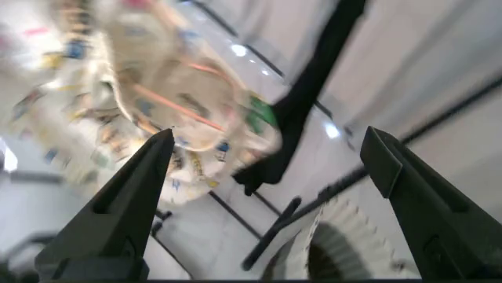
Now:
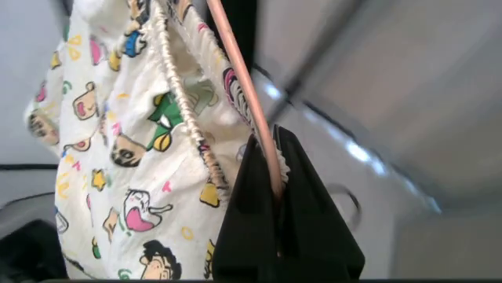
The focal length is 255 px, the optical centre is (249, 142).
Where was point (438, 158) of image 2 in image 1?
out of view
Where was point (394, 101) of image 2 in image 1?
[460, 125]
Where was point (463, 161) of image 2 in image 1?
out of view
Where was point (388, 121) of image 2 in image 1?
[452, 146]
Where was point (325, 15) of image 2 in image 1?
[379, 34]
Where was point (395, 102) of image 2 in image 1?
[462, 126]
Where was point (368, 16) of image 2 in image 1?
[431, 35]
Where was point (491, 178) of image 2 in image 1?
out of view
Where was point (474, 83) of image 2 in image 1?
out of view
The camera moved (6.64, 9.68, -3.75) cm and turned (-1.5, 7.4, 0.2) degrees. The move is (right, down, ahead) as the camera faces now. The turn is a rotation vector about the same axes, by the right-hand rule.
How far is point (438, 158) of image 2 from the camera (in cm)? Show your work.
In image 1: out of view, so can't triangulate
Depth: about 131.3 cm
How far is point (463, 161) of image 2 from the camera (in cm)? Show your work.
In image 1: out of view, so can't triangulate
Depth: about 125.9 cm
